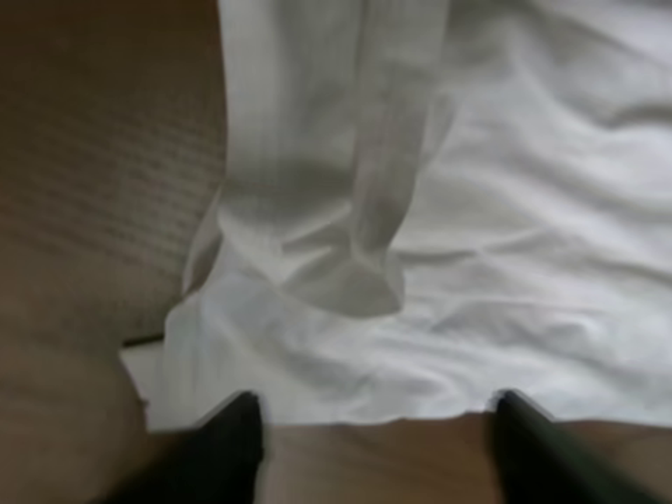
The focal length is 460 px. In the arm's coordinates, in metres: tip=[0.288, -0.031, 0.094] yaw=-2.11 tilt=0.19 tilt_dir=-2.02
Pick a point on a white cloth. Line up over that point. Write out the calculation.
White cloth: pixel (606, 245)
Where the gripper would land: (329, 230)
Error right in the image ≈ 0.135 m
Error up in the image ≈ -0.019 m
Image right, in the arm's axes = (cos(yaw), sin(yaw)) = (cos(-2.11), sin(-2.11)) = (-0.513, -0.858)
Image up, in the arm's axes = (-sin(yaw), cos(yaw)) = (0.858, -0.513)
Move = error right × image right + error up × image up = 0.135 × (-0.513, -0.858) + (-0.019) × (0.858, -0.513) = (-0.086, -0.106) m
Goal = tip + move = (0.288, -0.031) + (-0.086, -0.106) = (0.202, -0.137) m
Distance to move = √((-0.086)² + (-0.106)²) = 0.136 m
Lined up before the move (within 0.02 m)? 0.136 ≥ 0.02, so no
